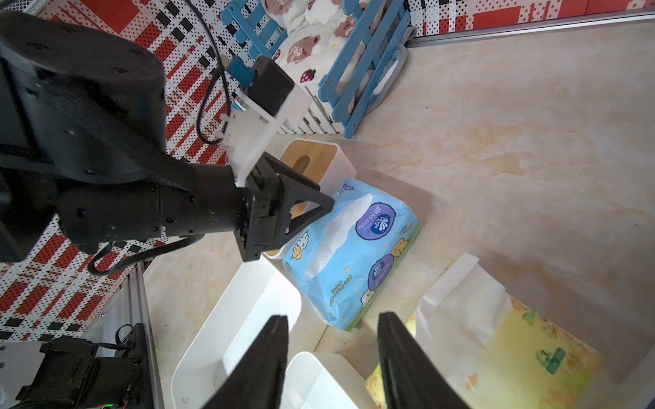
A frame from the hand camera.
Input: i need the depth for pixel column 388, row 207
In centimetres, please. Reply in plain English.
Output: In this image, the depth of pixel column 388, row 207 is roughly 24.9 centimeters.
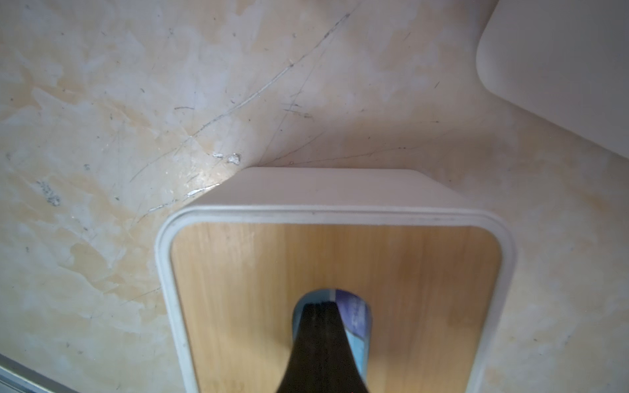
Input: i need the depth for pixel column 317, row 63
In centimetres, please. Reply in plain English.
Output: In this image, the depth of pixel column 317, row 63 is roughly 11.1 centimeters.
